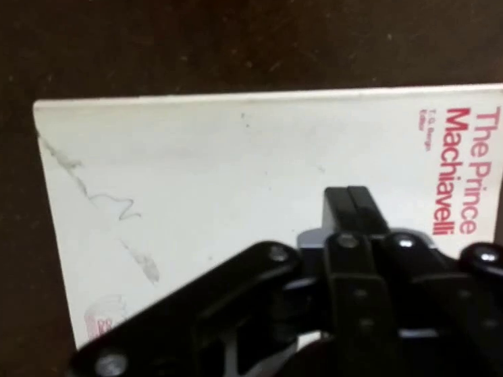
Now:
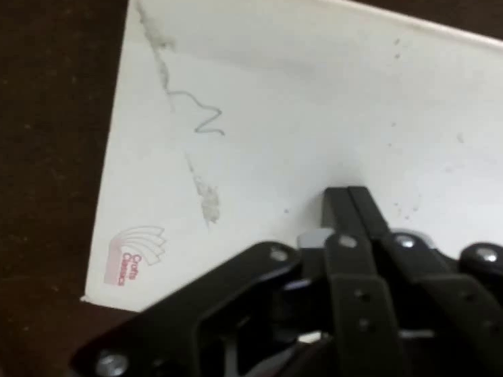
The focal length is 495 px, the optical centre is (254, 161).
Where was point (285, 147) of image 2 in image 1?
[189, 221]
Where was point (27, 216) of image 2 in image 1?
[17, 322]
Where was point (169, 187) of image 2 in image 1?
[113, 272]
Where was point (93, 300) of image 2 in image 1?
hidden
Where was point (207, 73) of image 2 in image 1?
[112, 186]
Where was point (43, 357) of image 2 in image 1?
out of view
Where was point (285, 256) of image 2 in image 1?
on the gripper
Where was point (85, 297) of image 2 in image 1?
hidden
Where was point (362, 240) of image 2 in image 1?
on the gripper
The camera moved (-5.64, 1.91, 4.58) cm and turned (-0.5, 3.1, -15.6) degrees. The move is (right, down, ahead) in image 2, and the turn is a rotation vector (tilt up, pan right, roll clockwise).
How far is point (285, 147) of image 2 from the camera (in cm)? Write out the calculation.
Match in image 1: (189, 221)
Lens distortion: small
Corrected for the turn = (189, 221) rotated by (0.5, -3.1, 15.6) degrees = (149, 194)
Parallax in x = 149 - 285 = -136 px
Pixels from centre = 149 - 254 = -105 px
Depth = (focal length · move right - pixels from centre · move ahead) / parallax = (495 · (-5.64) - (-105) · 4.58) / (-136) = (-2791.8 - (-480.9)) / (-136) = -2310.9 / (-136) = 17.0 cm
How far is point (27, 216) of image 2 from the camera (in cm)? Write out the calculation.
Match in image 1: (17, 322)
Lens distortion: small
Corrected for the turn = (17, 322) rotated by (0.5, -3.1, 15.6) degrees = (-51, 247)
Parallax in x = -51 - 27 = -78 px
Pixels from centre = -51 - 254 = -305 px
Depth = (focal length · move right - pixels from centre · move ahead) / parallax = (495 · (-5.64) - (-305) · 4.58) / (-78) = (-2791.8 - (-1396.9)) / (-78) = -1394.9 / (-78) = 17.9 cm
